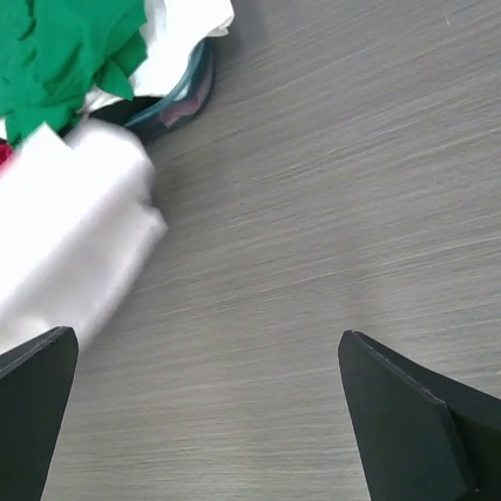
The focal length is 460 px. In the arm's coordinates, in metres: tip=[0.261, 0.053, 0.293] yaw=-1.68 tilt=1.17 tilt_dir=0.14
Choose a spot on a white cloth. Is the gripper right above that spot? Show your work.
White cloth: at (178, 24)
Spot straight below the gripper: (374, 371)
Gap right in the picture: about -0.147 m
Gap up in the picture: about 0.338 m
Picture right, in the arm's axes = (cos(yaw), sin(yaw)) = (cos(-1.68), sin(-1.68)) = (-0.109, -0.994)
Picture up, in the arm's axes = (-sin(yaw), cos(yaw)) = (0.994, -0.109)
Move = gap right * picture right + gap up * picture up = -0.147 * (-0.109, -0.994) + 0.338 * (0.994, -0.109) = (0.352, 0.109) m
Target = tip + move = (0.261, 0.053) + (0.352, 0.109) = (0.613, 0.162) m
Distance to move = sqrt(0.352^2 + 0.109^2) = 0.368 m
Lined up (within 0.02 m)? 0.368 >= 0.02, so no
